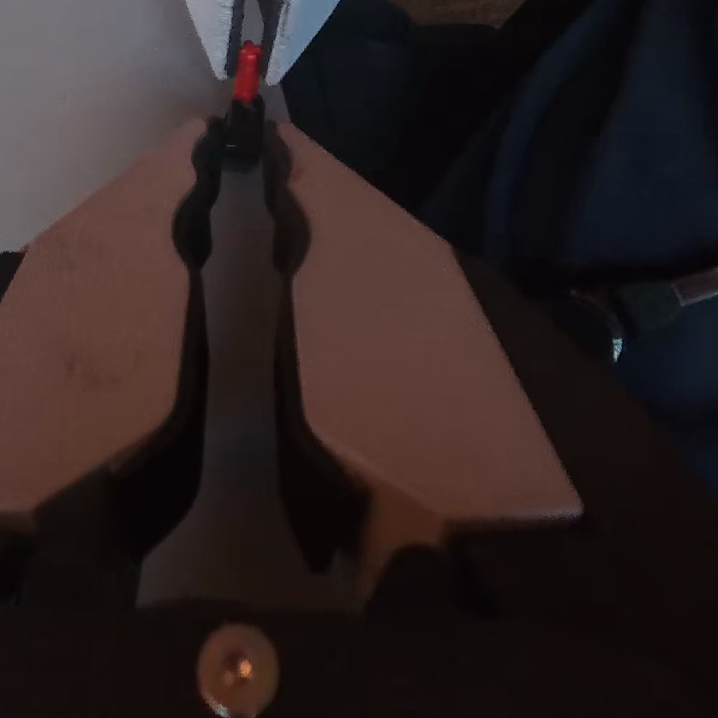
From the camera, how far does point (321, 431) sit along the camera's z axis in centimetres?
7.6

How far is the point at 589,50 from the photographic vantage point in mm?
261

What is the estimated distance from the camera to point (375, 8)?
1.203 ft

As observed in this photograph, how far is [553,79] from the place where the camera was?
0.874ft

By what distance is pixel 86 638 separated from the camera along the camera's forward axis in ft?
0.182

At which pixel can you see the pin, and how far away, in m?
(248, 74), 0.123 m

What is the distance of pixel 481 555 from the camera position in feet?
0.229
